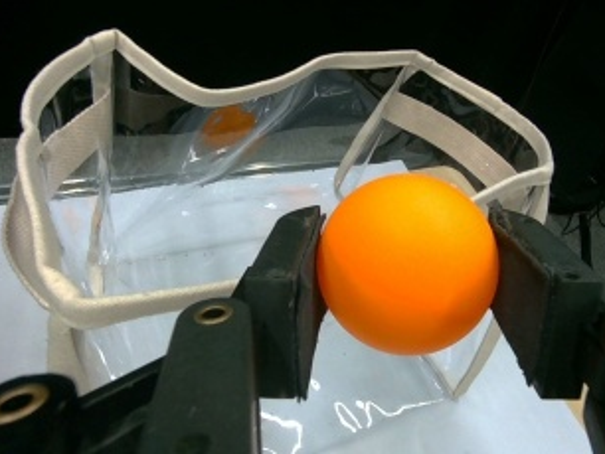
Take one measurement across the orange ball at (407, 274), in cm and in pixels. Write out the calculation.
Physical span ≈ 4.0 cm
Opposite edges: (407, 174), (407, 354)
Apparent span = 354 - 174 = 180 px
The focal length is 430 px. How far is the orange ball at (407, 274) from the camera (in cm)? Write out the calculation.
Depth = focal length × physical span / apparent span = 430 × 4.0 / 180 = 9.6 cm
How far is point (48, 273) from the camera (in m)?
0.12
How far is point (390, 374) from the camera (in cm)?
35.2
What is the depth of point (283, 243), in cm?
8.6
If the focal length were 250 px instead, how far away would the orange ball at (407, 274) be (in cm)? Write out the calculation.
Depth = focal length × physical span / apparent span = 250 × 4.0 / 180 = 5.6 cm
